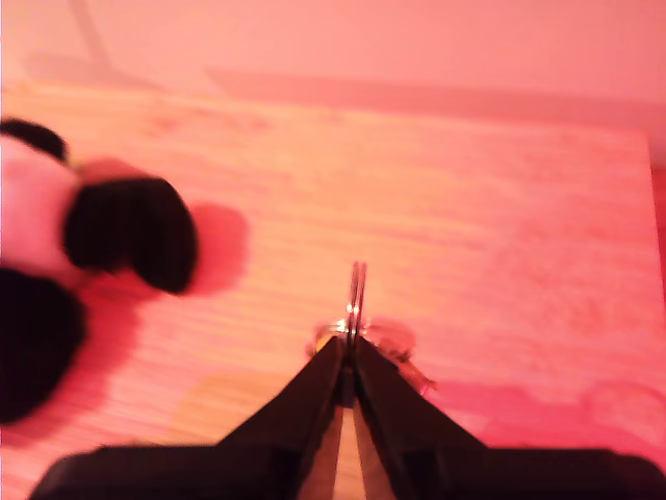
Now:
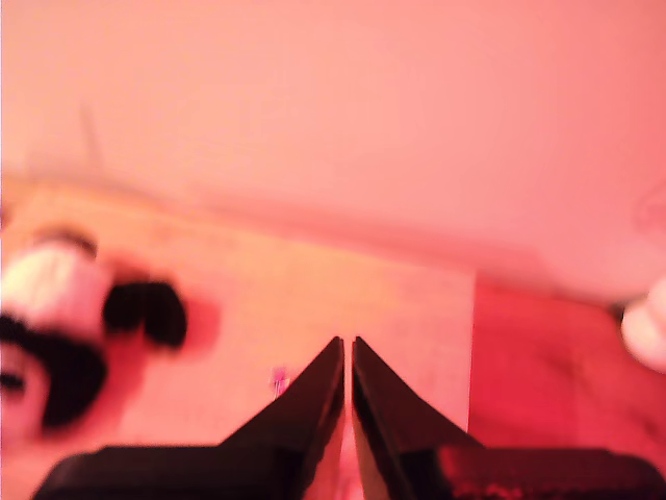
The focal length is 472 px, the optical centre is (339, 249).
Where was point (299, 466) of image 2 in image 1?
on the gripper
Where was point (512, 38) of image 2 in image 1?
out of view
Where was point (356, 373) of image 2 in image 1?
on the gripper
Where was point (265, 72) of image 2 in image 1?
out of view
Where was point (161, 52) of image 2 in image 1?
out of view
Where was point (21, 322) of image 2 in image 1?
out of view
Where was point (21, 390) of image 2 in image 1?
out of view
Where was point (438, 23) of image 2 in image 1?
out of view
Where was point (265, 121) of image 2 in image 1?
out of view
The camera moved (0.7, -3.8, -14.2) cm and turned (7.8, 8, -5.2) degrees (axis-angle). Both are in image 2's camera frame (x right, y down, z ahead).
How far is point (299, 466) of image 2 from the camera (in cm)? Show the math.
In image 1: it moves with the camera, so can't triangulate
Depth ≈ 7.0 cm
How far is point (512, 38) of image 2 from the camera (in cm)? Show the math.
In image 1: out of view, so can't triangulate
Depth ≈ 41.9 cm
